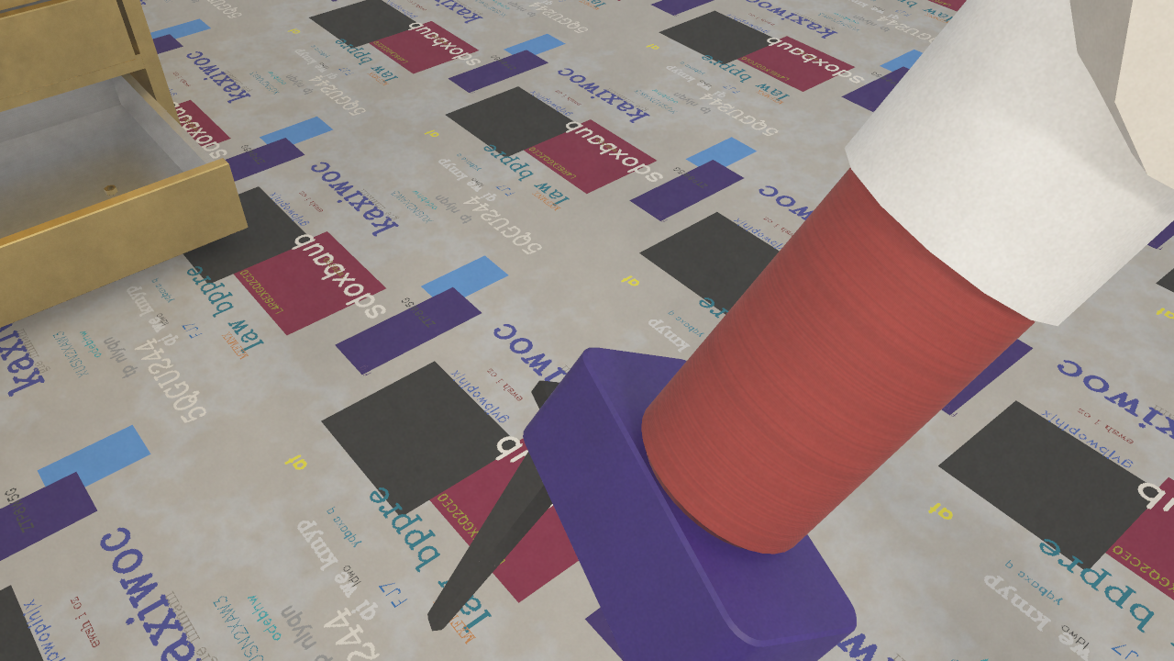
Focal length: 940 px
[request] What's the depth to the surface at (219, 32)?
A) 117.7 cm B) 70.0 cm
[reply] A) 117.7 cm
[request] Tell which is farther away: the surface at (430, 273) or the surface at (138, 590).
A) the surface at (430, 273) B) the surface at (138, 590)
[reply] A) the surface at (430, 273)
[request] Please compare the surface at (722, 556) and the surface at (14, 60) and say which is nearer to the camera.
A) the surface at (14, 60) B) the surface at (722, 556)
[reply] B) the surface at (722, 556)
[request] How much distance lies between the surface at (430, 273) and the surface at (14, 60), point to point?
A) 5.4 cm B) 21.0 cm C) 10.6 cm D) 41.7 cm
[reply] D) 41.7 cm
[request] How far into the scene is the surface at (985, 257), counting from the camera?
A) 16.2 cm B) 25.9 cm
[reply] A) 16.2 cm
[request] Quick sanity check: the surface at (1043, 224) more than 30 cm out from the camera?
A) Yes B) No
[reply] B) No
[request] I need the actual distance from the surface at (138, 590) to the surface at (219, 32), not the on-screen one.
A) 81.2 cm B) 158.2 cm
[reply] A) 81.2 cm
